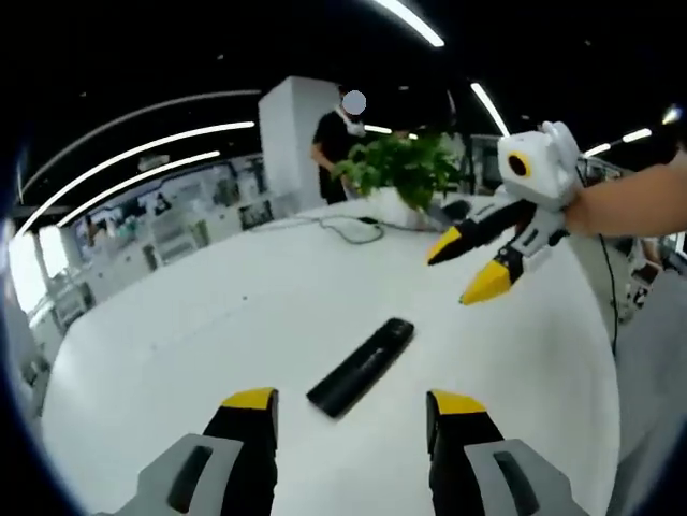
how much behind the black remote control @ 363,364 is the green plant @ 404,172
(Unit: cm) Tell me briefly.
Around 34.1 cm deeper.
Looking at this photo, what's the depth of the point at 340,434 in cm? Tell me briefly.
Around 16.1 cm.
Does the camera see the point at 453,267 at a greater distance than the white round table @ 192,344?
yes
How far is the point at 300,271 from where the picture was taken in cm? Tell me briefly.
It's 46.3 cm away.
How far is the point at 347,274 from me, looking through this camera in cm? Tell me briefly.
Its depth is about 43.1 cm.
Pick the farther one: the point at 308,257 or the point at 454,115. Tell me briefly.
The more distant is the point at 454,115.
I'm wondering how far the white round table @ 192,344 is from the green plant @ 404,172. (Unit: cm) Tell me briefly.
Approximately 61.2 cm.
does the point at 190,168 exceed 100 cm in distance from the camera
yes
